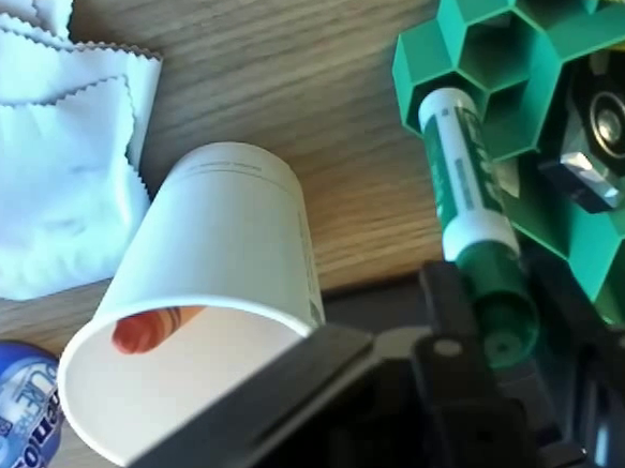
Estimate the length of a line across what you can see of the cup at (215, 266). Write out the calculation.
True size ≈ 10.6 cm
Opposite edges: (58, 381), (303, 203)
Apparent size = sqrt((303 - 58)^2 + (381 - 203)^2) = 303 px
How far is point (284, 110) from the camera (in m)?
0.299
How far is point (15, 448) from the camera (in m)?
0.325
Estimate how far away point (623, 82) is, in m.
0.242
